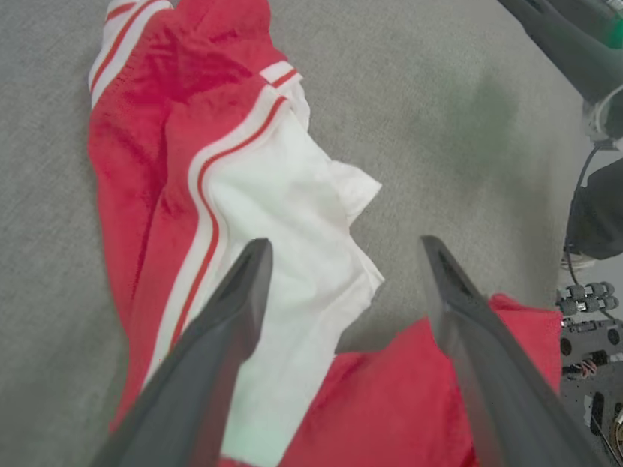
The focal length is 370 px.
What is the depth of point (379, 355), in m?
0.180
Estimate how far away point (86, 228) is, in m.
0.180
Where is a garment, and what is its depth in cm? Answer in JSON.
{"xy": [216, 173], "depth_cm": 15.9}
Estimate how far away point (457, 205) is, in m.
0.275
